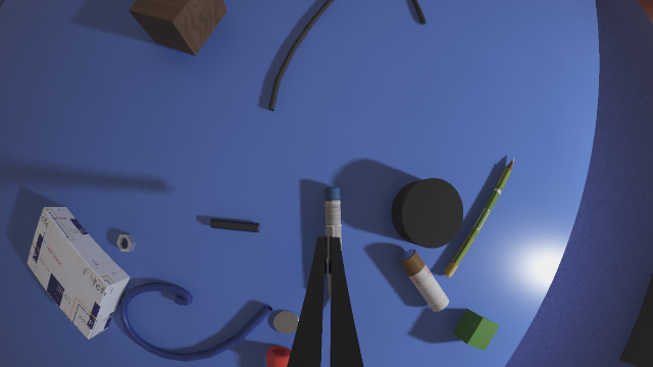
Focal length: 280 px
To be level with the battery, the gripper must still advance 0.021 m.
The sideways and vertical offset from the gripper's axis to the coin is 0.029 m to the left and 0.077 m down.
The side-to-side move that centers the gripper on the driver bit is 0.061 m to the left.
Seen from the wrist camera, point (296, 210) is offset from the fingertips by 0.022 m to the left.
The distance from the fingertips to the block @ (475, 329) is 0.137 m.
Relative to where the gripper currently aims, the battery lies 0.065 m to the right and 0.047 m down.
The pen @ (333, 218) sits 0.040 m from the gripper's fingertips.
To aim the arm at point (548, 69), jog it 0.237 m to the right and 0.111 m up.
